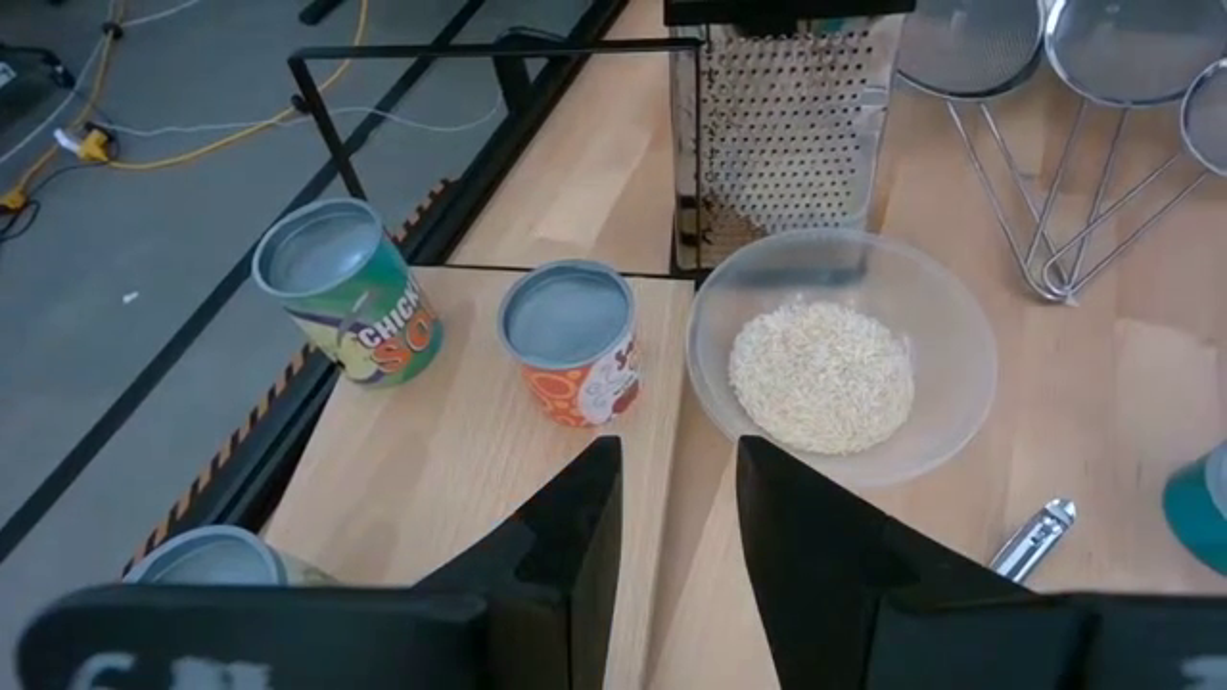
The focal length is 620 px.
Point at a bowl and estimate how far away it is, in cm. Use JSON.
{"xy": [854, 269], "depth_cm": 37.7}
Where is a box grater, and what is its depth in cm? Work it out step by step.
Location: (781, 87)
Endpoints: (673, 135), (880, 135)
Size in the image = 880 - 673 = 207 px
Physical size: about 10.7 cm
Distance = focal length * physical size / size in the image = 620 * 10.7 / 207 = 32.0 cm
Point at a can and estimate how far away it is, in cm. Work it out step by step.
Location: (330, 267)
Endpoints: (286, 216), (427, 363)
Size in the image = sqrt((427 - 286)^2 + (363 - 216)^2) = 204 px
Physical size: about 10.3 cm
Distance = focal length * physical size / size in the image = 620 * 10.3 / 204 = 31.3 cm
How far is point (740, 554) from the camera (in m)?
0.32
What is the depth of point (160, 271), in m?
1.87
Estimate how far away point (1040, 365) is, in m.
0.36
